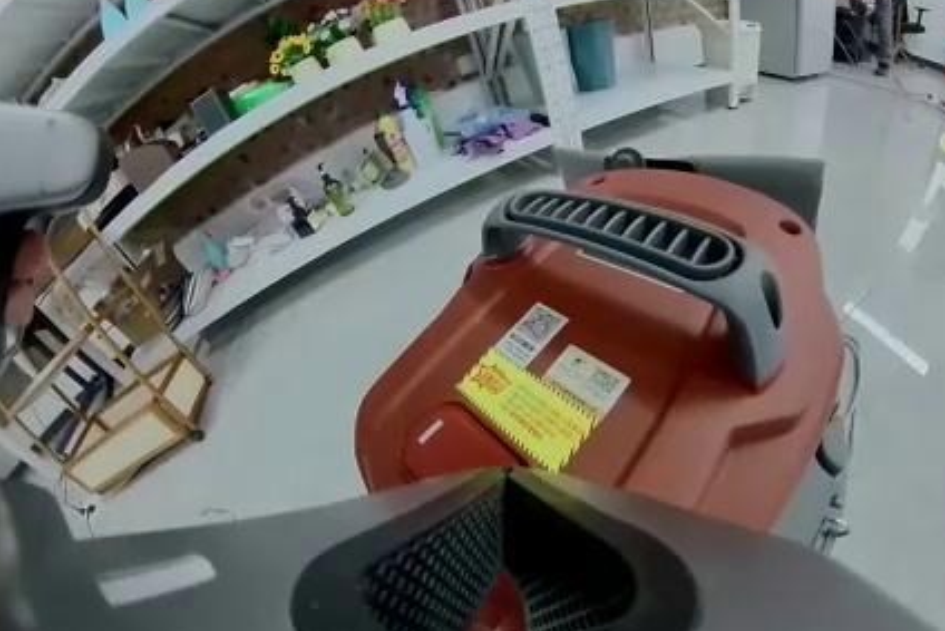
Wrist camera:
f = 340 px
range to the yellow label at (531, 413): 13 cm
